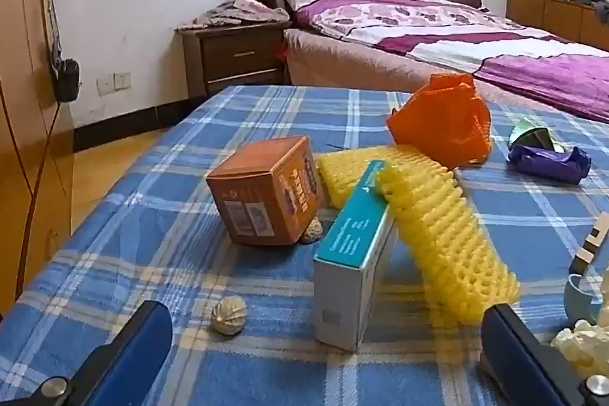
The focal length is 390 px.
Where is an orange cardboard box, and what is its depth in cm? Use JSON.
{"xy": [265, 190], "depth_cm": 19.1}
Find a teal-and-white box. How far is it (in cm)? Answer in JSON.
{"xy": [352, 255], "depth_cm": 13.9}
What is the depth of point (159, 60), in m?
1.721
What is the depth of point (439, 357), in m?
0.154
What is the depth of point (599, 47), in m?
2.369
